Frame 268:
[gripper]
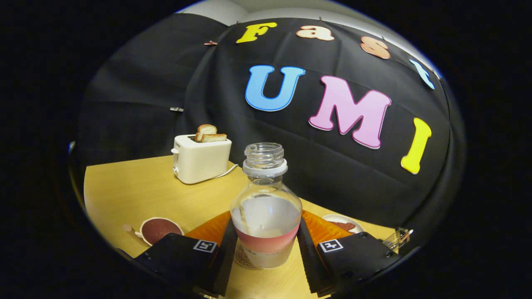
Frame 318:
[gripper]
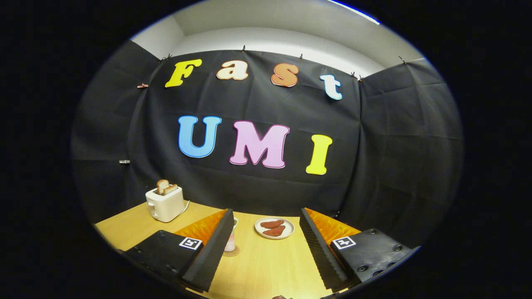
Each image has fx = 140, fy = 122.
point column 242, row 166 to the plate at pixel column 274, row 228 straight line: 44.7 cm
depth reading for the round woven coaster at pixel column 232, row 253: 34.9 cm
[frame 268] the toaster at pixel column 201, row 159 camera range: 39.9 cm
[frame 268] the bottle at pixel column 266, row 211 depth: 9.3 cm
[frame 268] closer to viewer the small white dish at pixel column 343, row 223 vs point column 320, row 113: the small white dish at pixel column 343, row 223
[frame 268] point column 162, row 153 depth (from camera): 89.1 cm
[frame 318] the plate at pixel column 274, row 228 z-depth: 58.6 cm
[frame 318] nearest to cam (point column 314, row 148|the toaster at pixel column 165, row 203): the toaster at pixel column 165, row 203
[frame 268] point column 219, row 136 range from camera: 46.1 cm
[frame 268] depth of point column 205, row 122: 83.1 cm
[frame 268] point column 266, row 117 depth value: 63.4 cm
